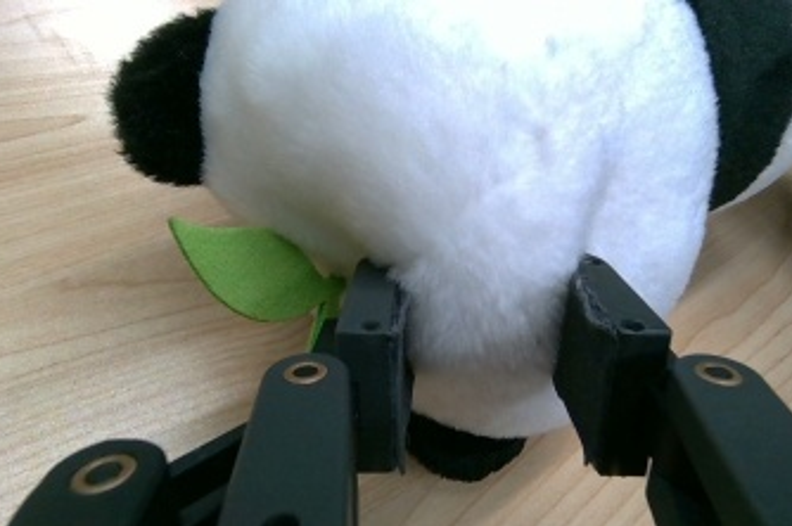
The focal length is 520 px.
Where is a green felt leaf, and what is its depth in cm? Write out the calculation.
Pixel: (250, 266)
Endpoints: (250, 317), (261, 230)
Span in pixels = √((261 − 250)² + (317 − 230)²) = 88 px
Physical span ≈ 1.9 cm
Depth = focal length × physical span / span in pixels = 520 × 1.9 / 88 = 11.2 cm
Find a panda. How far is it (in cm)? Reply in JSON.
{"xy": [465, 140], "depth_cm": 9.5}
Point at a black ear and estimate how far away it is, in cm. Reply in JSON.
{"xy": [155, 81], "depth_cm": 11.0}
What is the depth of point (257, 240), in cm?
10.9
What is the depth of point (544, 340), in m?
0.095
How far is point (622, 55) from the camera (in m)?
0.103
